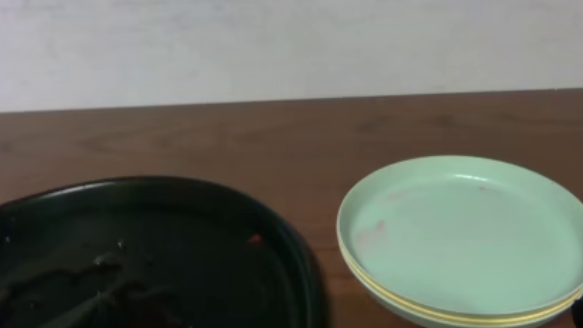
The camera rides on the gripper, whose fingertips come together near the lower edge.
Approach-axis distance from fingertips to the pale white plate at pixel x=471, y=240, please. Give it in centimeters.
23 centimeters along the approach axis.
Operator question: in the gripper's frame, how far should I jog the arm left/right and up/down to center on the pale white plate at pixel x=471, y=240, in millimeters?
Go 102 millimeters to the right and 138 millimeters down.
